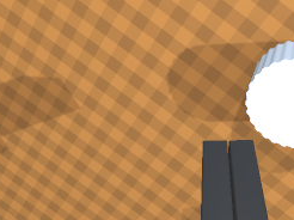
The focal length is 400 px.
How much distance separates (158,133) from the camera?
0.220 m

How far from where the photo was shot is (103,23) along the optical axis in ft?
0.665

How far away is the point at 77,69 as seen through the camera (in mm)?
221

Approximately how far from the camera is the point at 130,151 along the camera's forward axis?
0.764ft

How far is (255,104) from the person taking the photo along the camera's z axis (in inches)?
6.47

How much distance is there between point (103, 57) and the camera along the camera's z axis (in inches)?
8.33

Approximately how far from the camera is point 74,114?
23.6cm

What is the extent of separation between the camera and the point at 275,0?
166 mm

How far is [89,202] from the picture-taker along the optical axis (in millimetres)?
264
